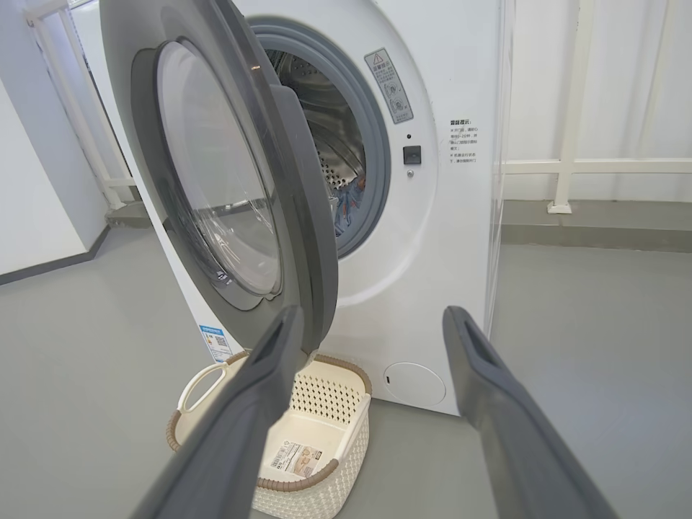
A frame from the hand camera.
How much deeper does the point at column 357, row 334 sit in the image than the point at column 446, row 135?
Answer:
191 mm.
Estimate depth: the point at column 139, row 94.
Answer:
462 mm.
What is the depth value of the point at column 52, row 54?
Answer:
1449 mm.
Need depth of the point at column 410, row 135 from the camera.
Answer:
401 mm.
